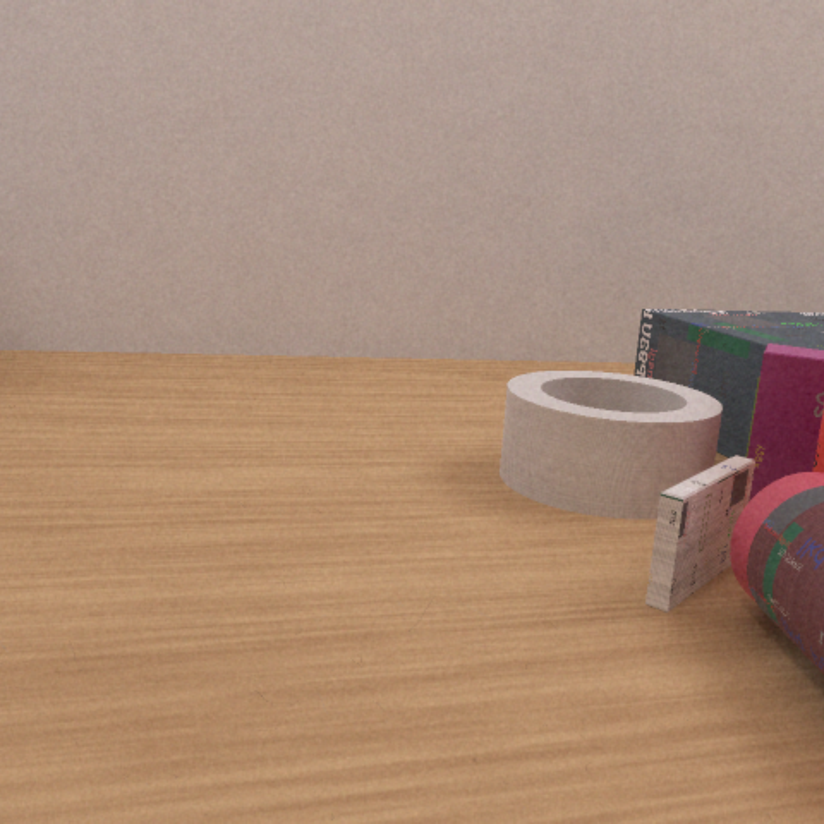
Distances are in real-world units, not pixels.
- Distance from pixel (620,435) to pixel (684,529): 3.7 inches
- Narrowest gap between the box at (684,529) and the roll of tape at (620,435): 1.7 inches
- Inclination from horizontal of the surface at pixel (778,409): 90°
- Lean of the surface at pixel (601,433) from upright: 0°
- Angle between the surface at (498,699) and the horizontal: 0°
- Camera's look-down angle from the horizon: 15°
